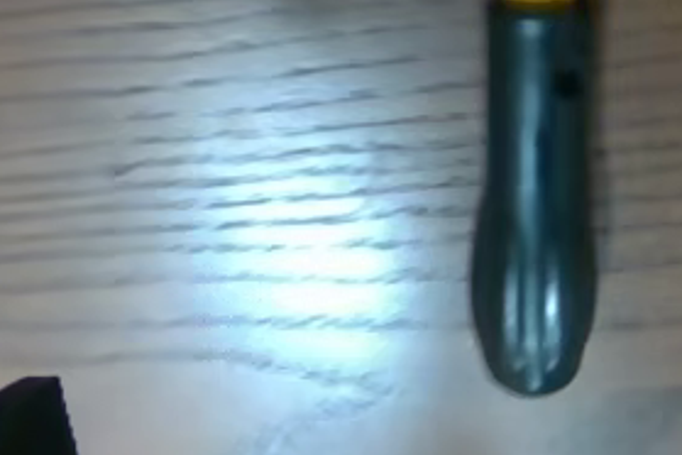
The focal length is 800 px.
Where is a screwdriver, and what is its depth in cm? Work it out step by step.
Location: (534, 245)
Endpoints: (487, 56), (590, 56)
Size in pixels = 590 − 487 = 103 px
True size ≈ 1.8 cm
Depth = focal length × true size / size in pixels = 800 × 1.8 / 103 = 14.0 cm
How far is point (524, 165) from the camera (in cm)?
13.6
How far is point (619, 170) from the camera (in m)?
0.15
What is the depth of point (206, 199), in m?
0.16
